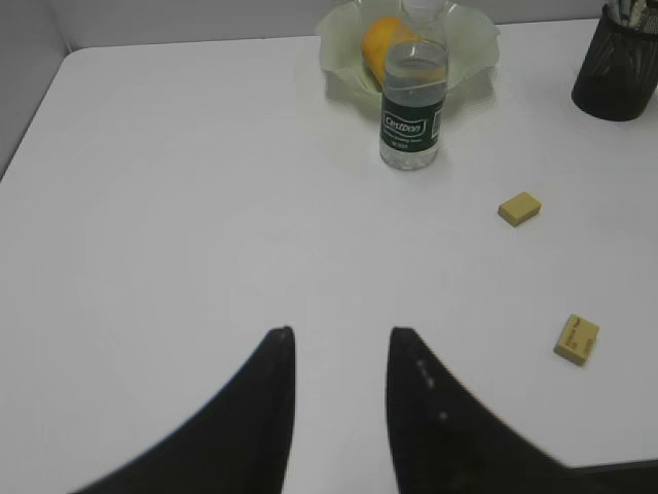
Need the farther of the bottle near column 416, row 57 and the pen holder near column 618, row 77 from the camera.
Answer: pen holder
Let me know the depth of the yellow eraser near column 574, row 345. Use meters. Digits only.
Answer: 0.364
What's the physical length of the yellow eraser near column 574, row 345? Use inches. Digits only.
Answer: 1.3
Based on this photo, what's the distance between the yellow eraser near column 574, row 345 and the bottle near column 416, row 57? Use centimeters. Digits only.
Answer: 25.6
